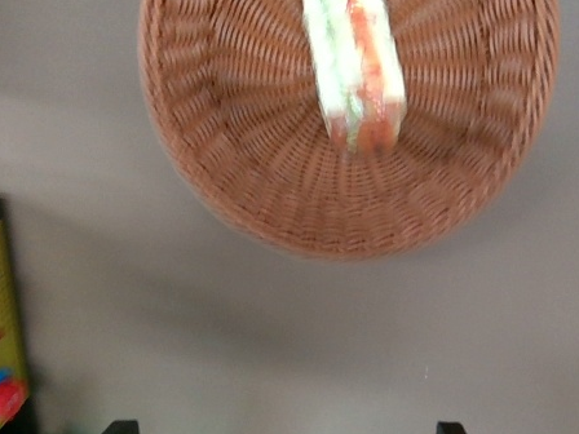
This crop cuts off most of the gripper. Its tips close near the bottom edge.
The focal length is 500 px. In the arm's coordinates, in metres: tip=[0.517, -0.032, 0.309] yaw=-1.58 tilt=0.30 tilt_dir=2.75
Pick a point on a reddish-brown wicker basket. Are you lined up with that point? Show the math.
Reddish-brown wicker basket: pixel (473, 14)
Where the gripper would land: (350, 183)
Error right in the image ≈ 0.089 m
Error up in the image ≈ 0.129 m
Image right, in the arm's axes = (cos(yaw), sin(yaw)) = (cos(-1.58), sin(-1.58)) = (-0.009, -1.000)
Image up, in the arm's axes = (-sin(yaw), cos(yaw)) = (1.000, -0.009)
Move = error right × image right + error up × image up = 0.089 × (-0.009, -1.000) + 0.129 × (1.000, -0.009) = (0.128, -0.090) m
New position = tip + move = (0.517, -0.032) + (0.128, -0.090) = (0.645, -0.122) m
Distance to move = √(0.128² + (-0.090)²) = 0.156 m
Lined up (within 0.02 m)? 0.156 ≥ 0.02, so no
